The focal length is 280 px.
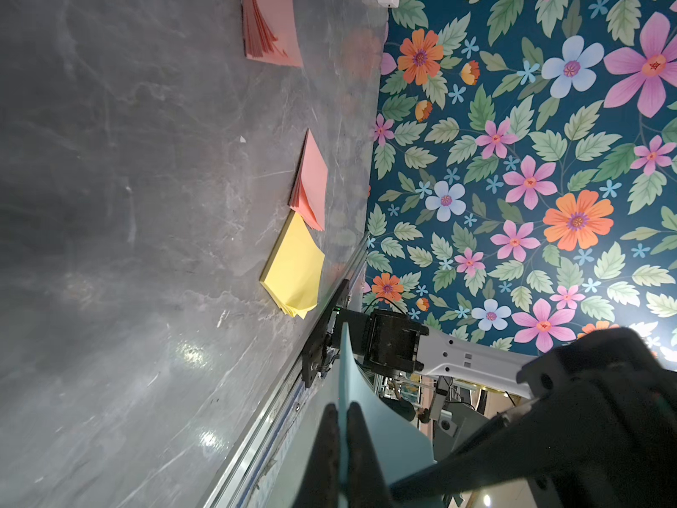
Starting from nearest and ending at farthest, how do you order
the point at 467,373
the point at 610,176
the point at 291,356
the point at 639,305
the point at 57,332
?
the point at 57,332 < the point at 291,356 < the point at 467,373 < the point at 610,176 < the point at 639,305

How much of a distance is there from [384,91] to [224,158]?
0.545 metres

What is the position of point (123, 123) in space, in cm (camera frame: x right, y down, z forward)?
(-8.5, -4.8, 11.5)

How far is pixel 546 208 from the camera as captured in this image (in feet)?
1.994

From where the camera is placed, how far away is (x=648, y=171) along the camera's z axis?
0.529m

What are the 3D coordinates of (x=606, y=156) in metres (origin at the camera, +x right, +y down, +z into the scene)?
(0.528, -0.179, 0.540)

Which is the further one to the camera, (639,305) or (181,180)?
(639,305)

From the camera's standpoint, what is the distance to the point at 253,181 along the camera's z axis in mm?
206

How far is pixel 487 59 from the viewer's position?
54.2 cm

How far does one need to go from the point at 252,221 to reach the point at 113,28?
0.121 meters

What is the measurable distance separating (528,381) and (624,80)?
25.32 inches

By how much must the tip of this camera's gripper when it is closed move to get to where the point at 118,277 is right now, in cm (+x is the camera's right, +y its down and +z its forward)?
(-9.7, -4.2, 2.9)

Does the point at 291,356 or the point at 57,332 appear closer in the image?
the point at 57,332

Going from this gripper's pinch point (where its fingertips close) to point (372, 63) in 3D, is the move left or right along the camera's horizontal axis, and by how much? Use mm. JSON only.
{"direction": "right", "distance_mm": 55}

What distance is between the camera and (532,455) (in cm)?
8.1

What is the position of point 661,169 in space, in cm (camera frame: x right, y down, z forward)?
(61.8, -15.2, 52.1)

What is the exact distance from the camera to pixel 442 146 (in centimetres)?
62.5

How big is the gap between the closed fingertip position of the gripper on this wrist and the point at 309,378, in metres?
0.314

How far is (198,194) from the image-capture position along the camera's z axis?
0.521 feet

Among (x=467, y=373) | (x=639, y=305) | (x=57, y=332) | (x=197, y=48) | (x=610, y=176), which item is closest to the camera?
(x=57, y=332)

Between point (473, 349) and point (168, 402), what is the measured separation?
1.162 feet

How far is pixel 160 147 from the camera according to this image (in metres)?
0.132

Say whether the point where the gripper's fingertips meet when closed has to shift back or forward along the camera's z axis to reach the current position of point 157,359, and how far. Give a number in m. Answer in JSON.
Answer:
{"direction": "forward", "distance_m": 0.056}

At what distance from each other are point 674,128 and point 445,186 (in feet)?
1.303

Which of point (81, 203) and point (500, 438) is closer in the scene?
point (500, 438)

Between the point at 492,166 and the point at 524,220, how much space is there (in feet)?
0.462

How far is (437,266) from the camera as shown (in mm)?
737
